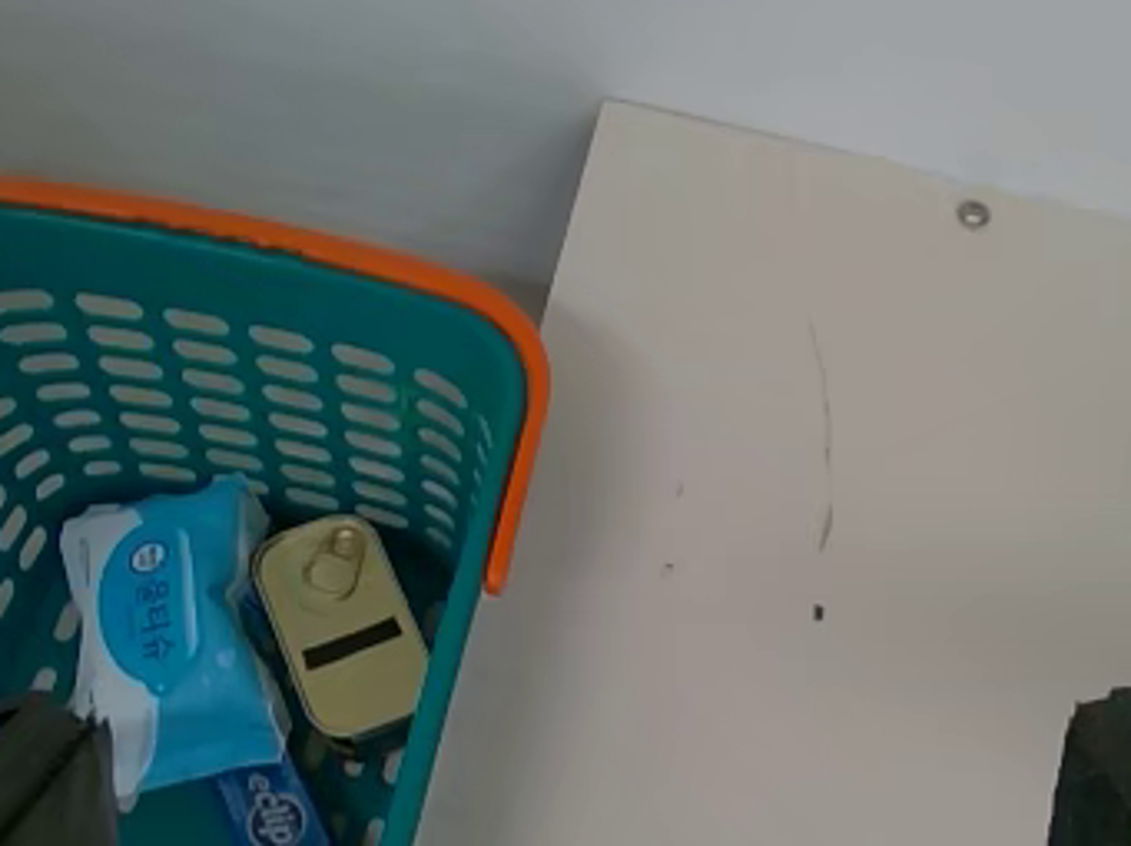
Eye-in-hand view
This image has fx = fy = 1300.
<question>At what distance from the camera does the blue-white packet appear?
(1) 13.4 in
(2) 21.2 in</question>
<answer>2</answer>
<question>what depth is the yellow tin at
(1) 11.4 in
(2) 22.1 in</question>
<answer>2</answer>
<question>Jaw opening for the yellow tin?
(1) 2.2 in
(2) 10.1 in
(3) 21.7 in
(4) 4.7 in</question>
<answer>1</answer>
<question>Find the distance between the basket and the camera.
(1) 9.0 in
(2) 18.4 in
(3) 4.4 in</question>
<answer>2</answer>
